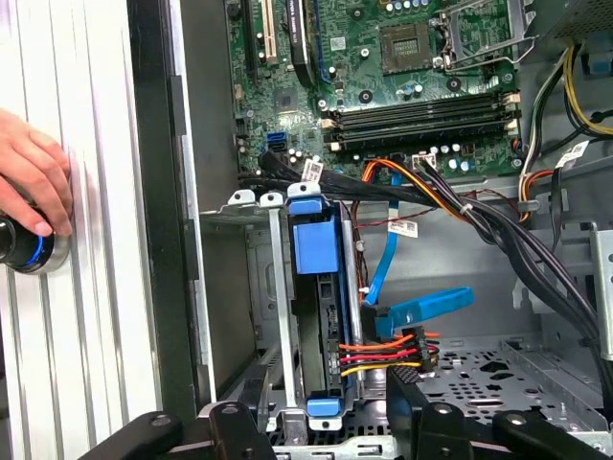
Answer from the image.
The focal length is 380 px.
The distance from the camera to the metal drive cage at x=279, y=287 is 206 millimetres.
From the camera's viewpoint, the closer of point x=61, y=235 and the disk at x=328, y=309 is the disk at x=328, y=309.
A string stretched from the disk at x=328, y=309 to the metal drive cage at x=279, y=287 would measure 29 millimetres.
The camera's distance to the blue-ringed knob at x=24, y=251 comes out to 360 millimetres.
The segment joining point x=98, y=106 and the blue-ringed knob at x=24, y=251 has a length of 163 millimetres.
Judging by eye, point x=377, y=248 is 351 millimetres from the camera.
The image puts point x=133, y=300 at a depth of 390 millimetres.
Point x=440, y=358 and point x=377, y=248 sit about 108 millimetres from each other.
